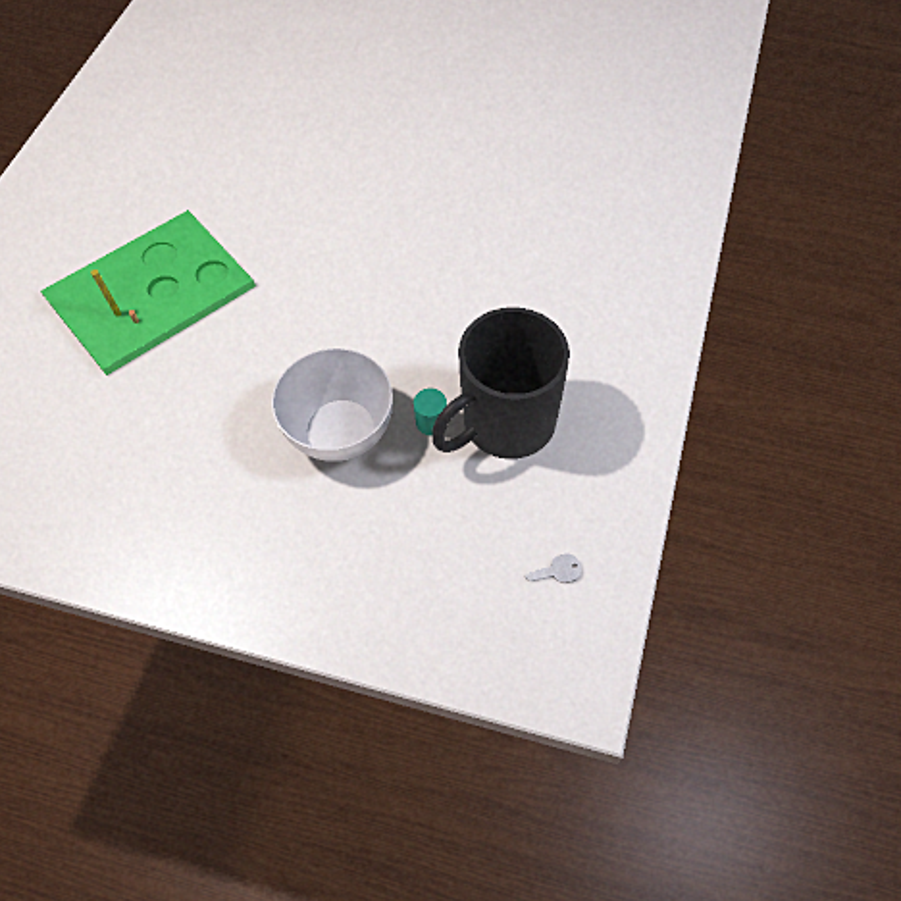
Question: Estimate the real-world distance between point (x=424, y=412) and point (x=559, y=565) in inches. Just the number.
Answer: 6.5

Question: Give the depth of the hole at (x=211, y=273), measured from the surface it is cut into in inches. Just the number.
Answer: 0.2

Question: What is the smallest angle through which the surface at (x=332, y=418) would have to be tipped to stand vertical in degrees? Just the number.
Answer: 90

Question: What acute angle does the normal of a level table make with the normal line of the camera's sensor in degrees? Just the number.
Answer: 29

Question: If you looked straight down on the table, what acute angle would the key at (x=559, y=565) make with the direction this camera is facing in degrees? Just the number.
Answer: 82

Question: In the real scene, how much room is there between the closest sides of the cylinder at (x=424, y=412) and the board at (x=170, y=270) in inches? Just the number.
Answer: 8.1

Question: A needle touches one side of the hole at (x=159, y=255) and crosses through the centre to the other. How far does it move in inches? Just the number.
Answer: 1.3

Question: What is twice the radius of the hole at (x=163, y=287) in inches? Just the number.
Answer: 1.1

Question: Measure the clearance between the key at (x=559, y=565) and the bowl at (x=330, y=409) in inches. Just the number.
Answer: 6.3

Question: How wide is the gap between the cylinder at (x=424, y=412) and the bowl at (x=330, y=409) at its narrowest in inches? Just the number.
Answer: 0.7

